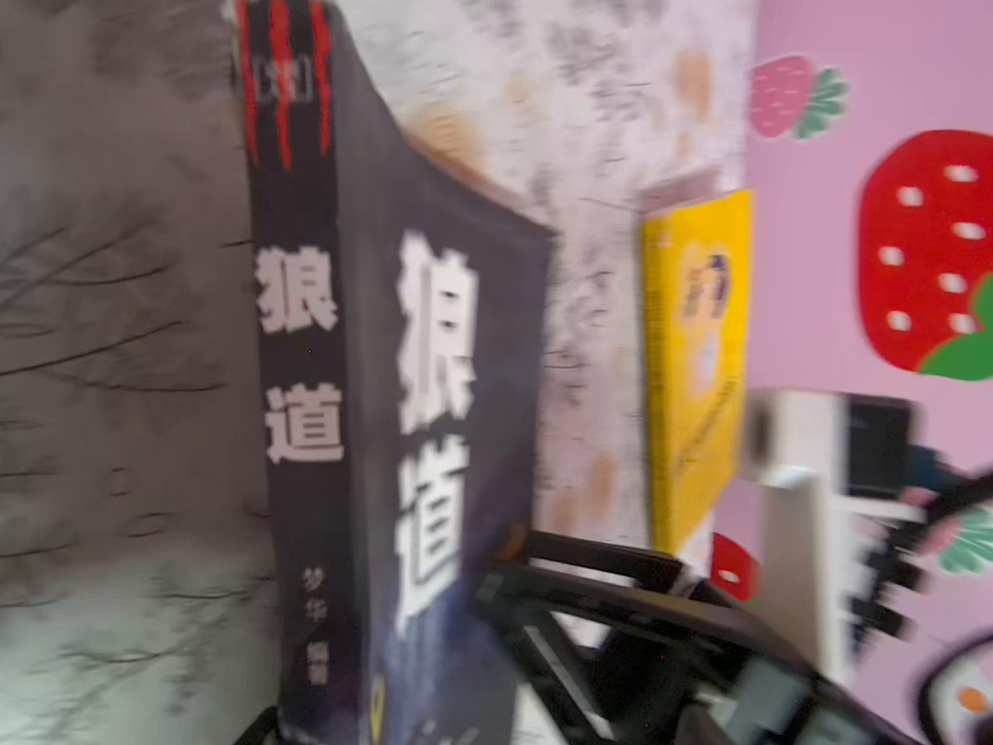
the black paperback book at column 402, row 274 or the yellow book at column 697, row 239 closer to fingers black paperback book
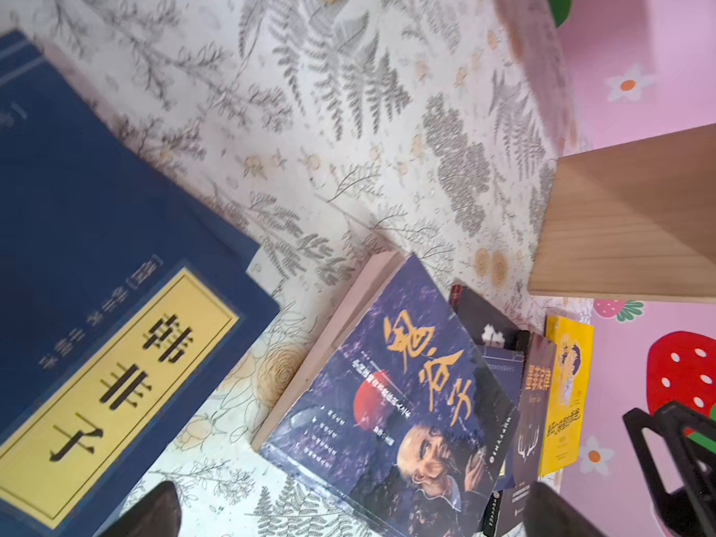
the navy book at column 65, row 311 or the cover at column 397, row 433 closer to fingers navy book
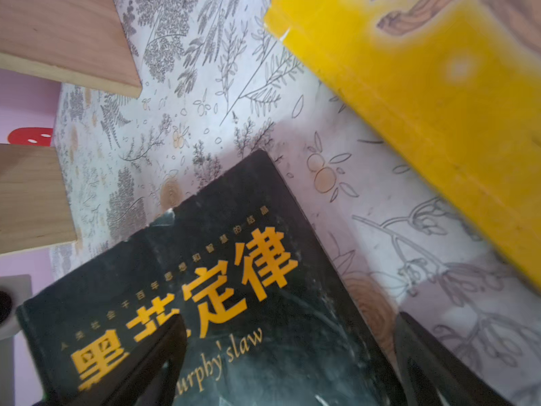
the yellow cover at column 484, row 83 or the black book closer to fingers black book
